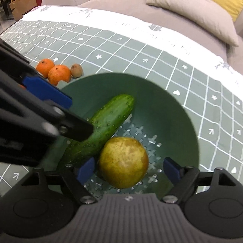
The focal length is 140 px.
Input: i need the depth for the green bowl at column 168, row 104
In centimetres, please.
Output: Its depth is about 17.9 cm.
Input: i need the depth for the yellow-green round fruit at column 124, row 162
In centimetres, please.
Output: Its depth is about 13.5 cm.
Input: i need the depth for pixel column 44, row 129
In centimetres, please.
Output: Its depth is about 4.8 cm.
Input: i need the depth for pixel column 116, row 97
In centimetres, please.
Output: Its depth is about 19.6 cm.
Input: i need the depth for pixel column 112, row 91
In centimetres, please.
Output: Its depth is about 19.8 cm.
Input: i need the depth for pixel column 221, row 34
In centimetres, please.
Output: Its depth is about 38.3 cm.
